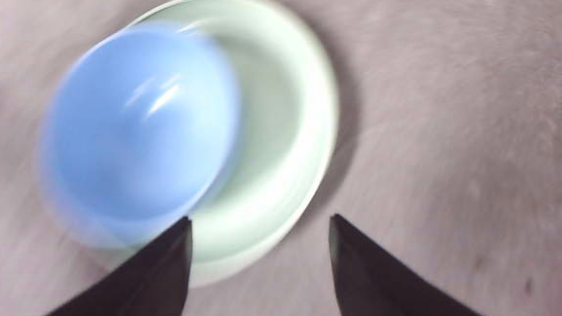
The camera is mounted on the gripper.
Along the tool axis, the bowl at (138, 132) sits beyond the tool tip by 188 millimetres.
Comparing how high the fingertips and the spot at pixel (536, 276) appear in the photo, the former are higher.
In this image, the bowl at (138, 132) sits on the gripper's left.
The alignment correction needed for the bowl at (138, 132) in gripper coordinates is 87 millimetres to the left and 47 millimetres down.
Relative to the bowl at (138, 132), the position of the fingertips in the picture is lower.
